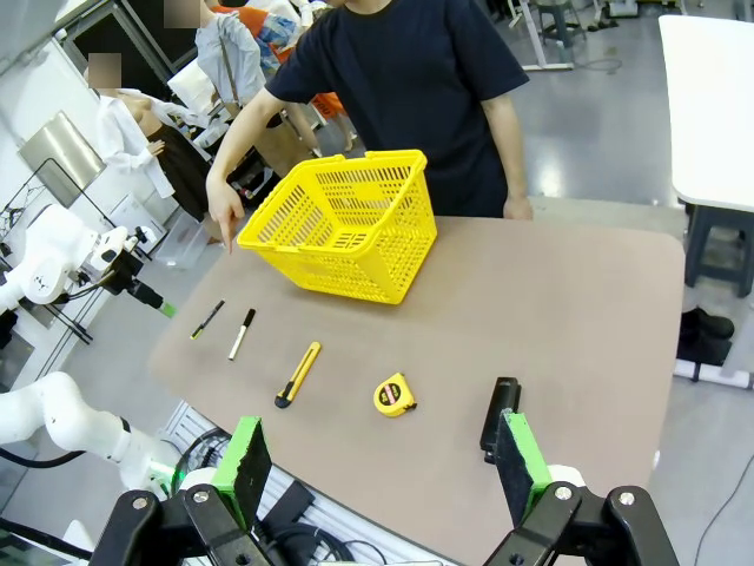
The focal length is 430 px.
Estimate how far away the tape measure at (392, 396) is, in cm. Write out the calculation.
True size ≈ 6.0 cm
Opposite edges: (374, 405), (408, 389)
Size in the image = √((408 − 374)² + (405 − 389)²) = 38 px
Depth = focal length × true size / size in the image = 430 × 6.0 / 38 = 67.9 cm
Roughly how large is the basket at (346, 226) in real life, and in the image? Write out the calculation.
True size ≈ 39.9 cm
Opposite edges: (238, 237), (435, 224)
Size in the image = √((435 − 238)² + (237 − 224)²) = 197 px
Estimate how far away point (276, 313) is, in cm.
95.1
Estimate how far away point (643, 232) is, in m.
0.643
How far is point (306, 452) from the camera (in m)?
0.681
